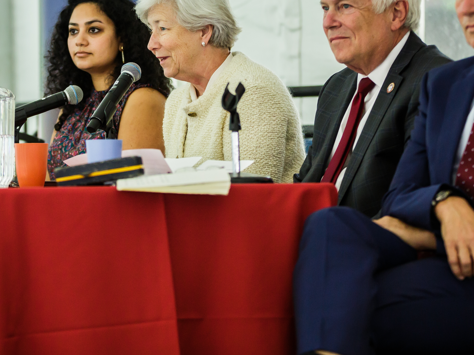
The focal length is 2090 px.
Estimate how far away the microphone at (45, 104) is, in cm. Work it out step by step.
Edge pixels: (15, 118), (82, 91)
True span across the line of sight ≈ 15.2 cm
Span in the image = √((82 − 15)² + (118 − 91)²) = 72 px
Depth = focal length × true span ÷ span in the image = 2090 × 15.2 ÷ 72 = 441.2 cm
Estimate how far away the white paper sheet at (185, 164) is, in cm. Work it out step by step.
Edge pixels: (165, 161), (201, 159)
True span across the line of sight ≈ 7.1 cm
Span in the image = √((201 − 165)² + (161 − 159)²) = 36 px
Depth = focal length × true span ÷ span in the image = 2090 × 7.1 ÷ 36 = 412.2 cm
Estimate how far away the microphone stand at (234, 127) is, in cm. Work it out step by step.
Edge pixels: (238, 83), (233, 177)
True span across the line of sight ≈ 18.7 cm
Span in the image = √((238 − 233)² + (177 − 83)²) = 94 px
Depth = focal length × true span ÷ span in the image = 2090 × 18.7 ÷ 94 = 415.8 cm
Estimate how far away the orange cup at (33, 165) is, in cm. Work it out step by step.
Edge pixels: (30, 143), (30, 186)
True span across the line of sight ≈ 8.8 cm
Span in the image = 186 − 143 = 43 px
Depth = focal length × true span ÷ span in the image = 2090 × 8.8 ÷ 43 = 427.7 cm
